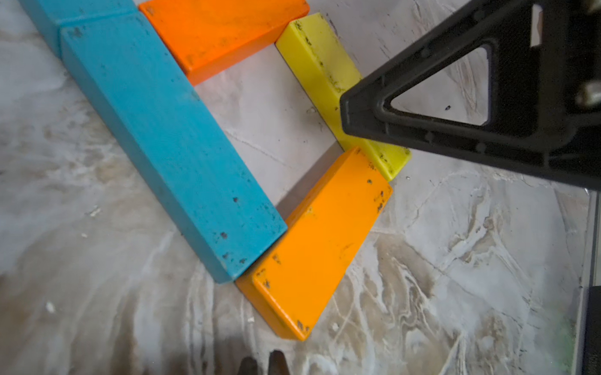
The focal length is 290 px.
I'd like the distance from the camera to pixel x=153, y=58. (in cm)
9.3 cm

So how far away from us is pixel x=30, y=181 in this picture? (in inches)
2.8 in

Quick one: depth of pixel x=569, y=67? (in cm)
9.2 cm

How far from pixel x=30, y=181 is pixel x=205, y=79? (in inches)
2.9 in

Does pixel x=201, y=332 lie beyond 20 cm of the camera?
No

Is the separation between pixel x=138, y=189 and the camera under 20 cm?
Yes

